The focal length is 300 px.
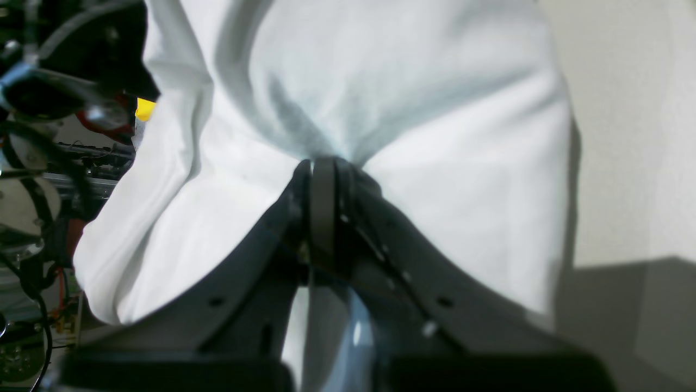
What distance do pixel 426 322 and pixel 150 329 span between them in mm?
49

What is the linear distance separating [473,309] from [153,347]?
56 mm

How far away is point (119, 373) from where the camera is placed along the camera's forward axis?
0.123 ft

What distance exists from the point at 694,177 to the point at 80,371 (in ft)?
0.41

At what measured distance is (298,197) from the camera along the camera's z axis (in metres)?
0.09

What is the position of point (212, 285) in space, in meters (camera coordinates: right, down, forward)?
(-0.029, 0.019, 0.063)

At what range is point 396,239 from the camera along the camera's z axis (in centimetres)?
7.8

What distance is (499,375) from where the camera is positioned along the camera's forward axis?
37mm

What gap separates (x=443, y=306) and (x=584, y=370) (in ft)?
0.08

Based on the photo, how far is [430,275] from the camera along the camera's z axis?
0.07 m

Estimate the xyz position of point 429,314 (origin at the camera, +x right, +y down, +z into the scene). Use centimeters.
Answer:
(1.5, 2.2, 5.6)

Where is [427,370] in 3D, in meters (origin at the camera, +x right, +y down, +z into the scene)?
(0.010, 0.022, 0.038)

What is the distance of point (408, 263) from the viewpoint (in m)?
0.07

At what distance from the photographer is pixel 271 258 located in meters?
0.07

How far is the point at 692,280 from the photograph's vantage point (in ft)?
0.23

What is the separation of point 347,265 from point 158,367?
6.1 centimetres

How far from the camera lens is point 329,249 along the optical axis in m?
0.09

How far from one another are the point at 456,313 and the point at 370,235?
31mm
